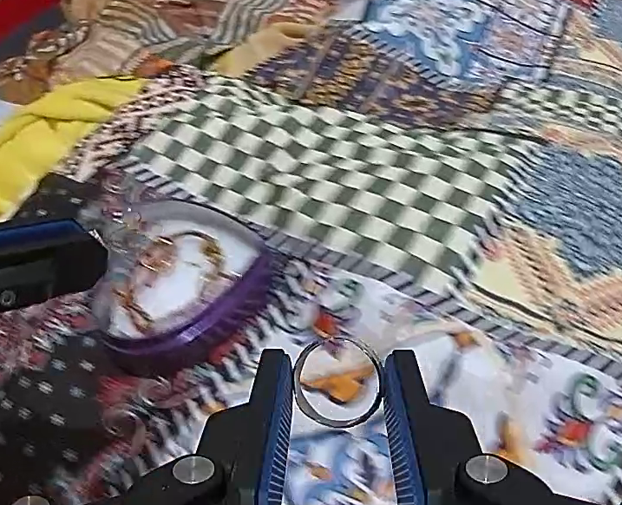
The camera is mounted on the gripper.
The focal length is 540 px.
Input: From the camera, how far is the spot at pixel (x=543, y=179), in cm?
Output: about 32.4 centimetres
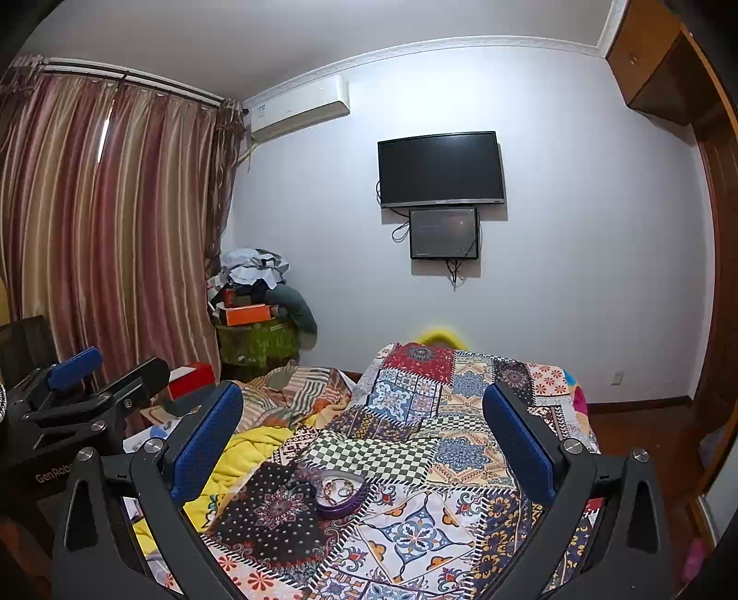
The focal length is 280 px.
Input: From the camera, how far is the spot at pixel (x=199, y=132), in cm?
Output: about 173.0 centimetres
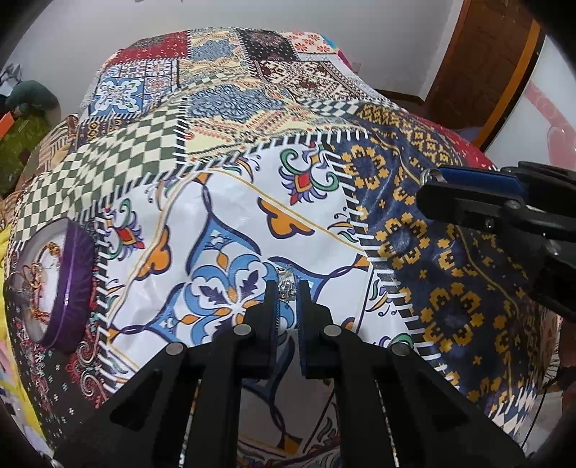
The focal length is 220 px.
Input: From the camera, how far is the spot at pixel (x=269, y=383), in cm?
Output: about 9.8 centimetres
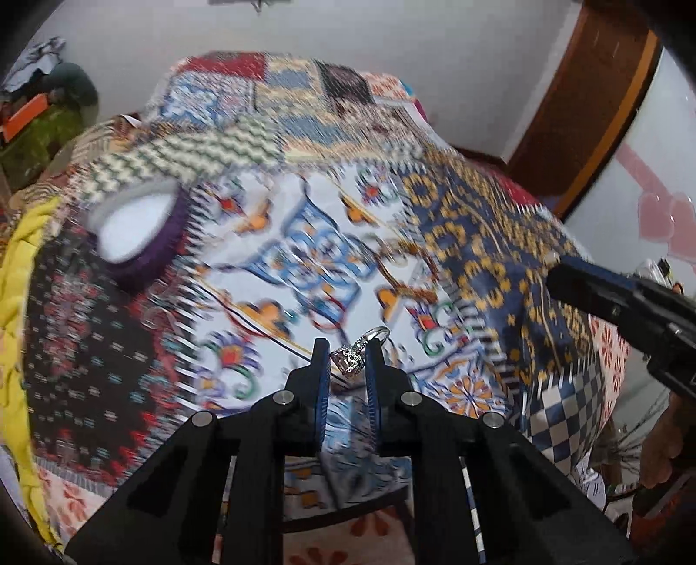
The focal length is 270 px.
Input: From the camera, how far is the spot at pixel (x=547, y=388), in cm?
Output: about 13.5 centimetres
